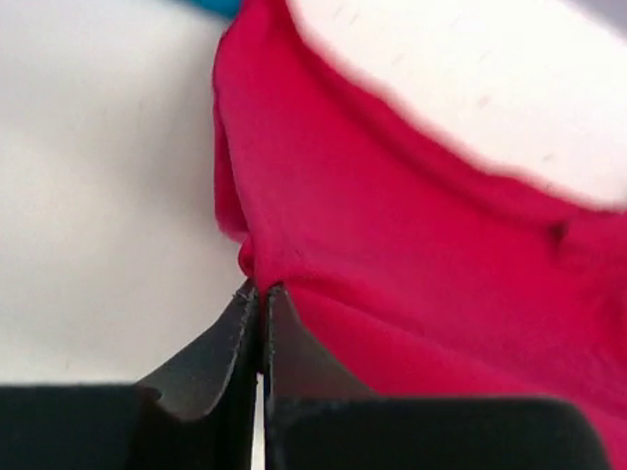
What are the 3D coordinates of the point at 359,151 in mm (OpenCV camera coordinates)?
(37, -68, 440)

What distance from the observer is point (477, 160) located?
0.50 metres

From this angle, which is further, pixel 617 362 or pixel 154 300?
pixel 617 362

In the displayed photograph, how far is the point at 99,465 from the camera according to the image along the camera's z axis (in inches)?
1.22

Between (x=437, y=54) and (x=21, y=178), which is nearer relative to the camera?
(x=21, y=178)

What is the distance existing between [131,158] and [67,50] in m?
0.09

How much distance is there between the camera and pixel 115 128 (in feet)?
1.29

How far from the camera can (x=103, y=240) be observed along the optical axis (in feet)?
1.26

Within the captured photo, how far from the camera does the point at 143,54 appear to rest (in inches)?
15.97

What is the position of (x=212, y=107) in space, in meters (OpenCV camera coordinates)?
(-0.079, -0.100, 0.418)

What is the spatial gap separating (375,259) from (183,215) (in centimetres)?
14.9

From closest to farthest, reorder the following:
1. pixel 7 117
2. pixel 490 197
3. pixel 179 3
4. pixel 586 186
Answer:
pixel 7 117, pixel 179 3, pixel 490 197, pixel 586 186

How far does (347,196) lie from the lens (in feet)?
1.38

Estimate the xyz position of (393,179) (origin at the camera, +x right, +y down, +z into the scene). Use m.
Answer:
(0.065, -0.045, 0.445)

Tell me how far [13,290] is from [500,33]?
48.1 cm

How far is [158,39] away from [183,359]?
37.7cm

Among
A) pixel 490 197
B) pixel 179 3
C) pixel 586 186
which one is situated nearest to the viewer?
pixel 179 3

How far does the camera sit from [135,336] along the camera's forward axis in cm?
38.8

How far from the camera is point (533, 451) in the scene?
3.2cm

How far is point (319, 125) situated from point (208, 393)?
371 millimetres

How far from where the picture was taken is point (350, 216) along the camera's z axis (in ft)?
1.36

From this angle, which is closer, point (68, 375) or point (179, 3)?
point (68, 375)

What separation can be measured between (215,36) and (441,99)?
21.0 cm
